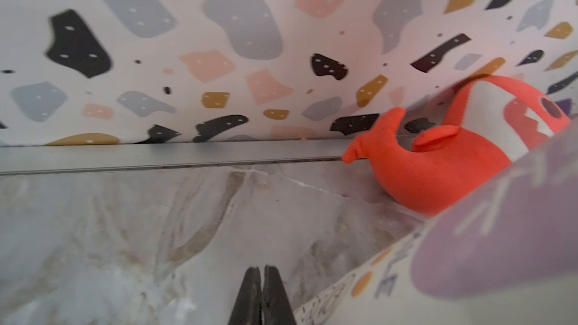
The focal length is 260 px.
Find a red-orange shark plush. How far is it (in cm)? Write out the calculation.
Pixel: (501, 118)
Edge pixels: (381, 184), (528, 84)
Span in pixels = √((528 − 381)² + (184 − 84)²) = 178 px
True span ≈ 16.6 cm
Depth = focal length × true span / span in pixels = 260 × 16.6 / 178 = 24.2 cm
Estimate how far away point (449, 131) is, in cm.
23.8
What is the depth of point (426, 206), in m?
0.227
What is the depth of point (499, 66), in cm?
25.7
